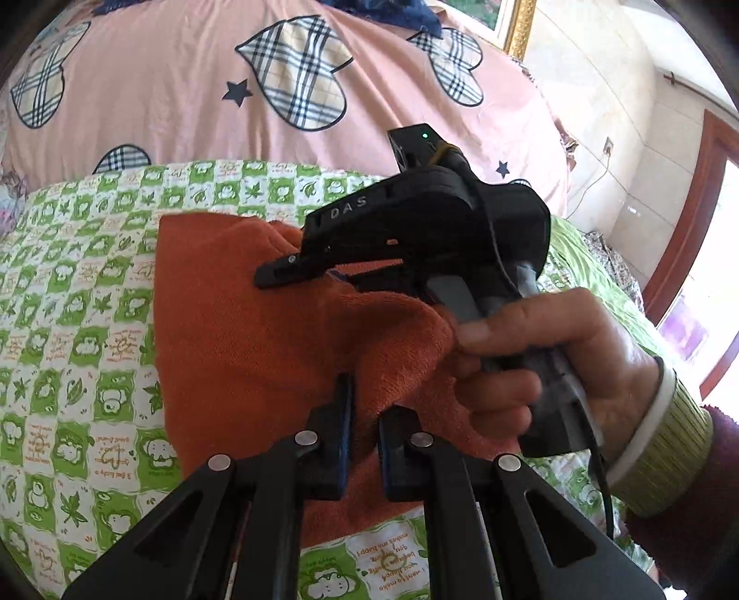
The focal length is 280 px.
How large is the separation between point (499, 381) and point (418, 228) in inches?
3.01

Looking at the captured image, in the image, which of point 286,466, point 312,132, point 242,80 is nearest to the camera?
point 286,466

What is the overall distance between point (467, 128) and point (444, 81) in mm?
111

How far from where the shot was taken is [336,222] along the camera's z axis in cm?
13.3

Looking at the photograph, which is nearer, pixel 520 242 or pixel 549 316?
pixel 549 316

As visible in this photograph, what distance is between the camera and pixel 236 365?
6.00 inches

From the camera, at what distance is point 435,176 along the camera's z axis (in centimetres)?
10.5

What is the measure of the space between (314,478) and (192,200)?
39.4cm

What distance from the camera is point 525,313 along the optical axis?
10.0cm

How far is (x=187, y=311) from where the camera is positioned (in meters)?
0.169

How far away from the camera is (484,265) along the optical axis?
12.9cm

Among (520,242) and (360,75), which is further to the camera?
(360,75)

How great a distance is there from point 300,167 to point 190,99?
21.3 centimetres

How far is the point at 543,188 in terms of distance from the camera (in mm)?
621

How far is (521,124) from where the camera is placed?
1.624 feet

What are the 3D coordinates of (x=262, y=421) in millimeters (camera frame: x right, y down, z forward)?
(-55, 60, 140)

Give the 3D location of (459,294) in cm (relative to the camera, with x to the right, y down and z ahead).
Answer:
(4.4, -0.7, 12.5)

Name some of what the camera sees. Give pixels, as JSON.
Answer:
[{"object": "orange knit garment", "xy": [240, 333]}, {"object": "pink duvet", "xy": [184, 93]}]
